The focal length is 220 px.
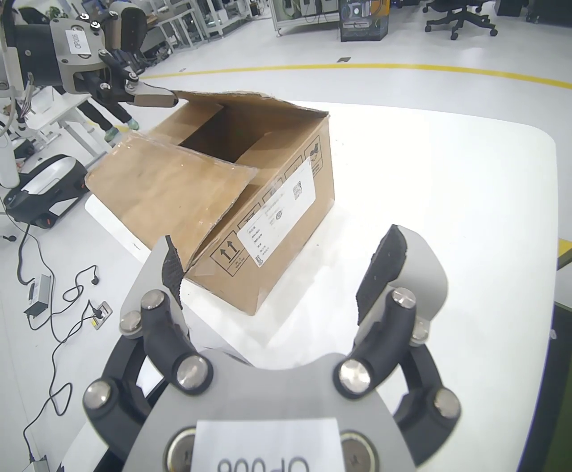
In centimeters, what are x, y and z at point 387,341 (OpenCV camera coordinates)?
(3.6, 3.4, 6.5)

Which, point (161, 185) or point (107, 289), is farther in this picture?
point (107, 289)

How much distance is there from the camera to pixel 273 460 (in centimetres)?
4.4

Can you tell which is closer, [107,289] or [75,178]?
[107,289]

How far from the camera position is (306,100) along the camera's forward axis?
1806 mm

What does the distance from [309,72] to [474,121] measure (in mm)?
2228

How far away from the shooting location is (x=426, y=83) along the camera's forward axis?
1513mm

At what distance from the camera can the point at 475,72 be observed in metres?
1.44

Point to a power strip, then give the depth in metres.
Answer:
(103, 307), 1.139 metres

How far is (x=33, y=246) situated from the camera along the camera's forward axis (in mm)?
1686

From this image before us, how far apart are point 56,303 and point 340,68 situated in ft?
9.58

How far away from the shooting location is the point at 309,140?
0.23 metres

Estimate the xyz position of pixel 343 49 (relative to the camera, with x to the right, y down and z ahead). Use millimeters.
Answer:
(768, -2022, 2206)

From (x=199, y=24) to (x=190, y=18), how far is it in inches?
10.49

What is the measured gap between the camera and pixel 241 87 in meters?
2.31

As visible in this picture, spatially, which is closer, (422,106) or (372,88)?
(422,106)

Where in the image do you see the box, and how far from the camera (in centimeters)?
(268,200), 21.7 centimeters

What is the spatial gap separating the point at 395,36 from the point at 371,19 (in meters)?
0.32

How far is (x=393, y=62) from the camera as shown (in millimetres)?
1801
